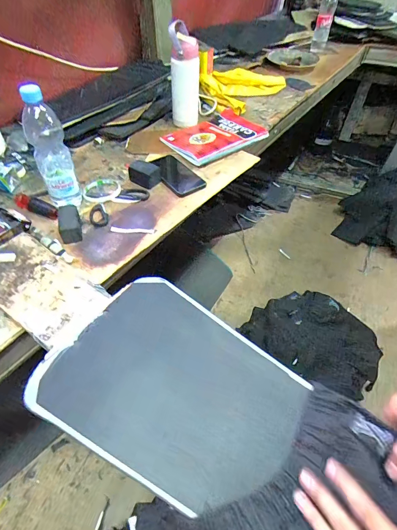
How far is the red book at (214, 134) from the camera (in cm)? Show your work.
Opposite edges: (160, 139), (268, 131)
Actual span ≈ 30.0 cm
Span in the image = √((268 - 160)² + (139 - 131)²) = 108 px
Focal length ≈ 320 px
Depth = focal length · actual span / span in the image = 320 · 30.0 / 108 = 88.9 cm
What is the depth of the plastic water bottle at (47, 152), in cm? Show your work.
Opposite edges: (27, 83), (68, 205)
Actual span ≈ 25.1 cm
Span in the image = √((68 - 27)² + (205 - 83)²) = 129 px
Depth = focal length · actual span / span in the image = 320 · 25.1 / 129 = 62.3 cm
